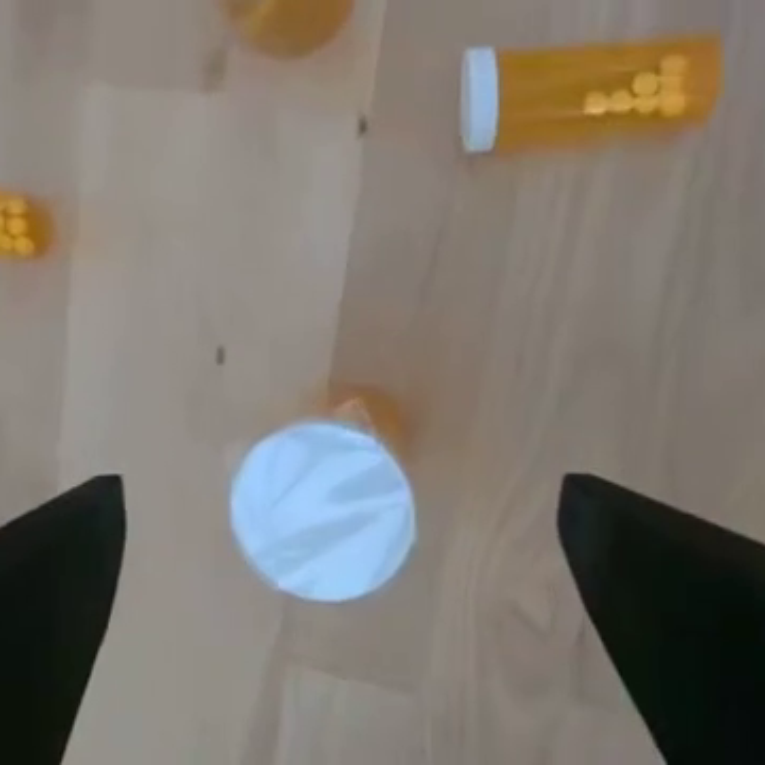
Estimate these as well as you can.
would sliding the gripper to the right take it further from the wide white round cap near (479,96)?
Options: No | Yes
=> No
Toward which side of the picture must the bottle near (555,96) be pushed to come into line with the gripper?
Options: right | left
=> left
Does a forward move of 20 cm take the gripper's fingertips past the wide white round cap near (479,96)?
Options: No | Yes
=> Yes
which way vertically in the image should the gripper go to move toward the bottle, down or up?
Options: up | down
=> up
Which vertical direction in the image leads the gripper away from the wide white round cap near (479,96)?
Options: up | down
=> down
